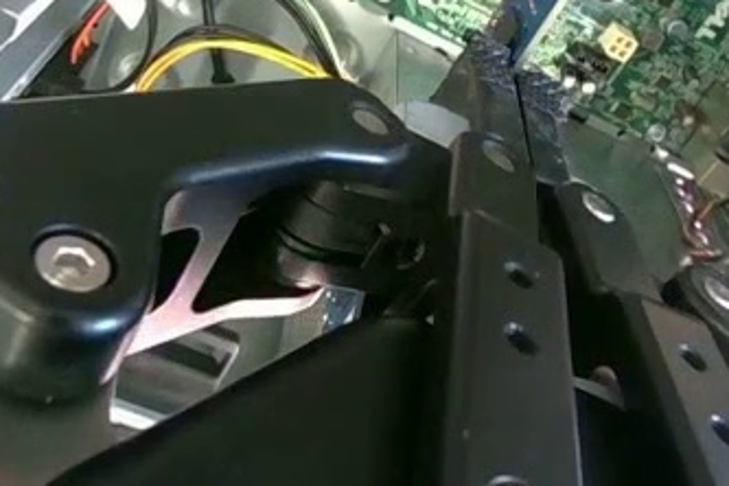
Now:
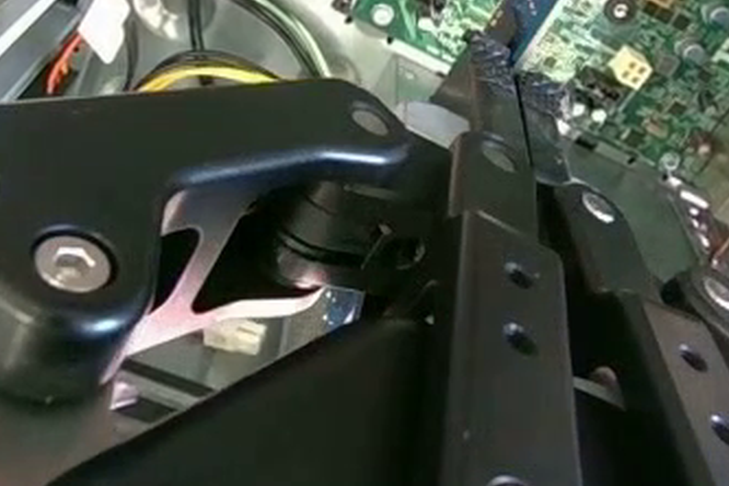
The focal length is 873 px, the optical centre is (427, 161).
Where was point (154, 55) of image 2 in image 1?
[170, 28]
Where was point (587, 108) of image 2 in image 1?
[578, 81]
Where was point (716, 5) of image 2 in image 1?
out of view
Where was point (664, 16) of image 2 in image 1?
out of view
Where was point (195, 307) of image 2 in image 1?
on the gripper
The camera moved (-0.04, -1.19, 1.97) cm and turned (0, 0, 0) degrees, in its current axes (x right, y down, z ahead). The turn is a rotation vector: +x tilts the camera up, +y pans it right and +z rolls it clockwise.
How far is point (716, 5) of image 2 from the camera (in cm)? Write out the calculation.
In image 1: out of view, so can't triangulate
Estimated depth ≈ 31.8 cm
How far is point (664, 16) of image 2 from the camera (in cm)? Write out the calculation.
In image 1: out of view, so can't triangulate
Estimated depth ≈ 32.1 cm
